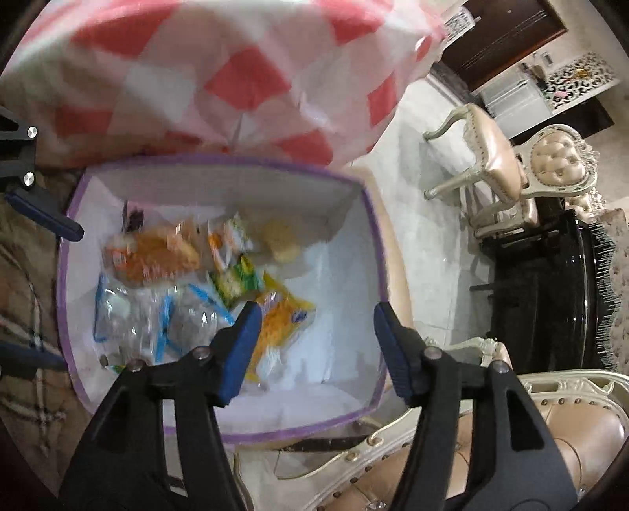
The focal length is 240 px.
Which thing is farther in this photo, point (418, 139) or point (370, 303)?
point (418, 139)

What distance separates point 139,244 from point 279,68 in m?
0.220

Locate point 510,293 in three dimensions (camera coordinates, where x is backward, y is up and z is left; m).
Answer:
(-1.257, -0.336, -1.332)

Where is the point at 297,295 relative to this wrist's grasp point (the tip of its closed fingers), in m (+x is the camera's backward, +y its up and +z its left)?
(-0.181, -0.028, 0.027)

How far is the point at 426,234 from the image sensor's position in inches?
46.74

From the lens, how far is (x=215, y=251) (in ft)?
0.850

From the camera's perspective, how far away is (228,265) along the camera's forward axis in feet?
0.873

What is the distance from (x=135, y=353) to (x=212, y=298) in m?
0.119

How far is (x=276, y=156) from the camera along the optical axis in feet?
0.764

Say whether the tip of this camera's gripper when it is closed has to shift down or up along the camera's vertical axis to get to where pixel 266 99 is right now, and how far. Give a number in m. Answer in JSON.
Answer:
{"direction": "up", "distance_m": 0.153}

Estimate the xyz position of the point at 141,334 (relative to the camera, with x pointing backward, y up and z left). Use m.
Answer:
(-0.193, -0.094, 0.187)

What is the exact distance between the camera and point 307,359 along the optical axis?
11.66 inches

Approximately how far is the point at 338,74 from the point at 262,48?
7.5 centimetres

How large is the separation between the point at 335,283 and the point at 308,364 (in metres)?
0.117

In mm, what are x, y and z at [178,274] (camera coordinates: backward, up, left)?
(-239, -33, 157)

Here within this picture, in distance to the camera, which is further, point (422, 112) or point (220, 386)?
point (422, 112)

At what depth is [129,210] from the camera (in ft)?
0.768

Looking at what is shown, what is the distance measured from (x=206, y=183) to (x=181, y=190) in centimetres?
3.6

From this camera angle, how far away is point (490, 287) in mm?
1166

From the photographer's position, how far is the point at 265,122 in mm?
189

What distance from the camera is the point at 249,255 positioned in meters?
0.291

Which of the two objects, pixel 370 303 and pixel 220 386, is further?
pixel 370 303

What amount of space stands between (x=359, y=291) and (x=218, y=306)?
16.2 cm

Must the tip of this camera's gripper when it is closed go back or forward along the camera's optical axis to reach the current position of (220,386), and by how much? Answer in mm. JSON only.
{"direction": "back", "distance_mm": 65}

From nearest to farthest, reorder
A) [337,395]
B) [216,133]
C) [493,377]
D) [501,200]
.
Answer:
[493,377]
[216,133]
[337,395]
[501,200]

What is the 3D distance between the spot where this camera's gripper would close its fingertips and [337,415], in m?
0.149

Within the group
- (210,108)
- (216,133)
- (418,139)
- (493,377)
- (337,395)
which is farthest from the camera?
(418,139)
